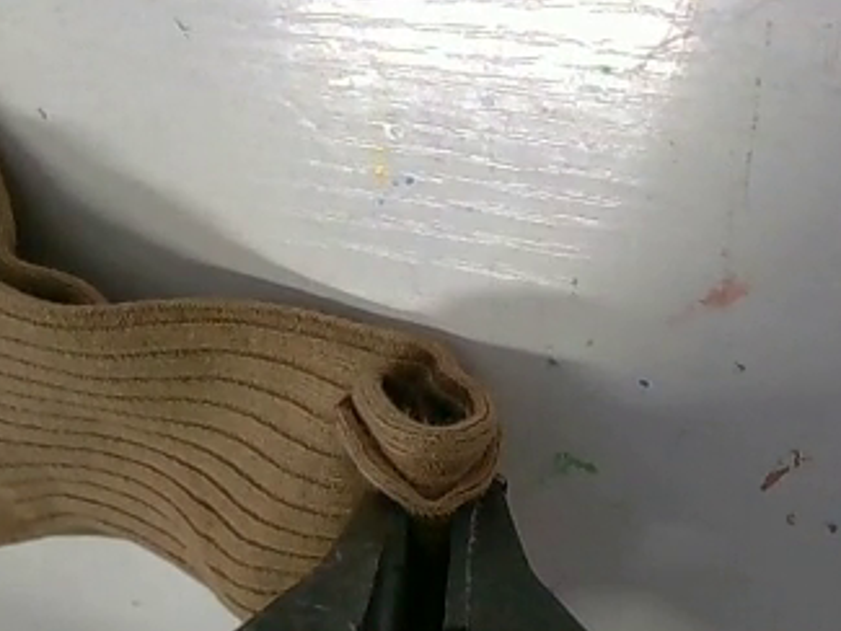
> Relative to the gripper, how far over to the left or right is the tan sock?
Something like 3.7 cm to the left.
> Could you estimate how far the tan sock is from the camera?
Maybe 16.6 cm.
